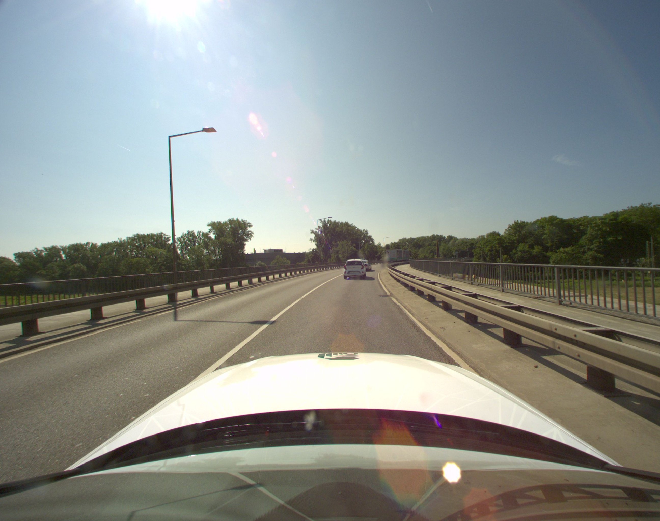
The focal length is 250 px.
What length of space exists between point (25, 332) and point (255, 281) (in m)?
11.8

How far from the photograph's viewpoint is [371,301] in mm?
8749

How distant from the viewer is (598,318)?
486cm

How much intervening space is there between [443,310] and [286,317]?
13.4 feet

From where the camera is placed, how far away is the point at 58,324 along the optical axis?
6002 mm

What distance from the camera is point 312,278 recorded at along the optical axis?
64.2 ft

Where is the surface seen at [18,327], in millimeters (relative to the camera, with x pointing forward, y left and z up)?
(5913, 7567, -1627)

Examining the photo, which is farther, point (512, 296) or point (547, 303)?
point (512, 296)

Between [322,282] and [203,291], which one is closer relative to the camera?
[203,291]

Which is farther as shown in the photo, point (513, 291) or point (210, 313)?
point (513, 291)

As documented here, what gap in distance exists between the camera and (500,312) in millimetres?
3624

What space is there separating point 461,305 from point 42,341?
26.7ft

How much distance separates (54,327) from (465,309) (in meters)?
9.09

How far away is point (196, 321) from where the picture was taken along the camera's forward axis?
6384 mm

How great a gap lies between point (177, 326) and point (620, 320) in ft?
30.3

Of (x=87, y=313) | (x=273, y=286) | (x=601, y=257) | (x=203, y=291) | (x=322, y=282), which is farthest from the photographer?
(x=601, y=257)

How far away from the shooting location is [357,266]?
17.9 m

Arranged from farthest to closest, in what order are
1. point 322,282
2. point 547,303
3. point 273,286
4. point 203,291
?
point 322,282 → point 273,286 → point 203,291 → point 547,303

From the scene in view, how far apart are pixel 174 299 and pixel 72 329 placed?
3630 mm

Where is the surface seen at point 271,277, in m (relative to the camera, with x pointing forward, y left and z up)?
(20.64, 5.25, -1.56)

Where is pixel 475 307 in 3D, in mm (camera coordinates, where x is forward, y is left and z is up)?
(4355, -2488, -849)

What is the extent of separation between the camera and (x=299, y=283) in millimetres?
15647

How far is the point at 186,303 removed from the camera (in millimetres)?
8803
